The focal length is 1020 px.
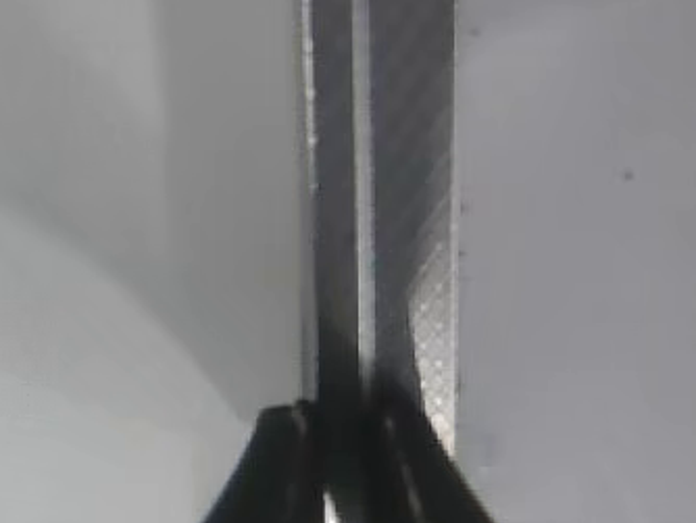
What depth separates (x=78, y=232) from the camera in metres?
0.120

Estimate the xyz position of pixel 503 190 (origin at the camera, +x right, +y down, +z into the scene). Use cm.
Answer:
(1.8, -0.8, 11.9)

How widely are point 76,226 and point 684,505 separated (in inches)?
3.37

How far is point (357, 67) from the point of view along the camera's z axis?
0.368 feet

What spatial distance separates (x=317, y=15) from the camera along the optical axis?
11.1 cm

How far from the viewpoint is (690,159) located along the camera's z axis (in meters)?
0.120

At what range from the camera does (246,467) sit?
10.2 centimetres

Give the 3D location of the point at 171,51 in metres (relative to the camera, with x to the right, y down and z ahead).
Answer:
(-0.020, -0.023, 0.113)

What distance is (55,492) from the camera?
133mm

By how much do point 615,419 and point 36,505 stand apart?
2.94 inches

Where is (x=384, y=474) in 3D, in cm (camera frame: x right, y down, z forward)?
(0.3, 2.1, 10.0)

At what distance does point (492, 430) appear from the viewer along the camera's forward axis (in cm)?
12.9

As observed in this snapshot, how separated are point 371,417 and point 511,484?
0.027m

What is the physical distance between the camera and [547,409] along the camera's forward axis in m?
0.129

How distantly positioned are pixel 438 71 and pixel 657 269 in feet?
0.119

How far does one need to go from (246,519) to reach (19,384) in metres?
0.048

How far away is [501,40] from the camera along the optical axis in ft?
0.376
